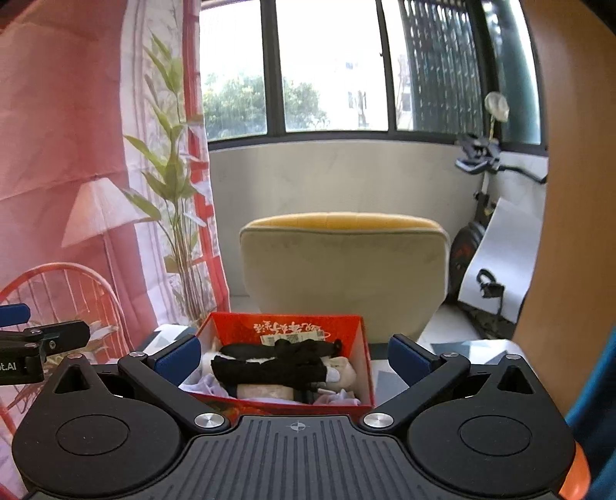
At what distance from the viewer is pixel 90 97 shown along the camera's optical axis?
0.435m

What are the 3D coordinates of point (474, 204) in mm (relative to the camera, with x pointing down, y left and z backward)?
(-433, -1203, -1609)

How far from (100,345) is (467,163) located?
5.001ft

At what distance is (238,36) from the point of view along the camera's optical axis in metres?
1.463

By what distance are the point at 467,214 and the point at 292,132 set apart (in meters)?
1.279

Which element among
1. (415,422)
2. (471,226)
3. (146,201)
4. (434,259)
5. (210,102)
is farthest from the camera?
(210,102)

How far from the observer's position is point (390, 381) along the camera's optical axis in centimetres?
53.9

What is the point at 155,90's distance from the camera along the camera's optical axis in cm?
63.2

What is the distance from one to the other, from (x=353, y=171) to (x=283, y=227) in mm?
1309

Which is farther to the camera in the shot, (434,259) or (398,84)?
(398,84)

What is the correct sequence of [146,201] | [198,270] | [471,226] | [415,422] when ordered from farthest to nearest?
[471,226] > [198,270] > [146,201] > [415,422]

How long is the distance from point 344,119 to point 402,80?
505mm

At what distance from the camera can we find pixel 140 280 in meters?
0.693

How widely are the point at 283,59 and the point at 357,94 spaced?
0.540 meters

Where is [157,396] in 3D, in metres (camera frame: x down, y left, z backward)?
(0.033, 0.036, -0.064)

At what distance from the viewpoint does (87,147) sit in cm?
46.7

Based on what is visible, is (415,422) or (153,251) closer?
(415,422)

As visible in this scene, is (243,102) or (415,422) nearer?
(415,422)

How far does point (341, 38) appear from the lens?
1417 millimetres

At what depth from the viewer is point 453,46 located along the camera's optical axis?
52.45 inches

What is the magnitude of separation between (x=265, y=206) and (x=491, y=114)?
5.432 ft

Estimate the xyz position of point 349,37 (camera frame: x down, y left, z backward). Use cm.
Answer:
(-152.4, -36.2, -141.0)

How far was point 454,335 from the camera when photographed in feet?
4.557
